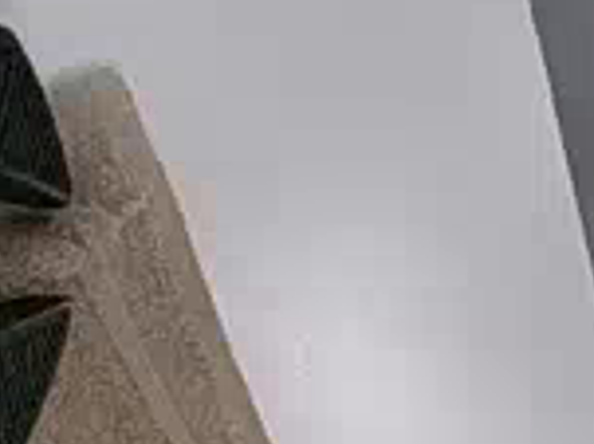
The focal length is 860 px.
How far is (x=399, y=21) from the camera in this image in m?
0.32

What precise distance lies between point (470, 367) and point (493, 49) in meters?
0.13

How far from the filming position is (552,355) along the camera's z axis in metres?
0.39

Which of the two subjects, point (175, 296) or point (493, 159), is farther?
point (493, 159)

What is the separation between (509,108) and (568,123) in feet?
5.20

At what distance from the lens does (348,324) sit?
30.4cm

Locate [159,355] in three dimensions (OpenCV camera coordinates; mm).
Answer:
(-40, 40, 253)

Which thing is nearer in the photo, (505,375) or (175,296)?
(175,296)

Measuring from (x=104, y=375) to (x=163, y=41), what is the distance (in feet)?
0.32

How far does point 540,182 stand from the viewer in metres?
0.37

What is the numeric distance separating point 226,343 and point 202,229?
0.04 metres

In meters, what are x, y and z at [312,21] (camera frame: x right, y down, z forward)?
(0.006, -0.067, 0.290)

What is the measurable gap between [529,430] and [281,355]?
15.0 centimetres

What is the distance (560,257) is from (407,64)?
0.13 meters

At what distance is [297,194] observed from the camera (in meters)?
0.29

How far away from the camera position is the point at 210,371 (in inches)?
10.35

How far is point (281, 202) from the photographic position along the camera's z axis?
284 mm

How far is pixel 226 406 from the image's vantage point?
266 millimetres

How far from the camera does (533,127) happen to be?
1.213 feet

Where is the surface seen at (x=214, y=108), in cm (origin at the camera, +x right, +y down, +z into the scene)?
(-2.5, -3.5, 26.7)

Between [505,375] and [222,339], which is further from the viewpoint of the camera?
[505,375]
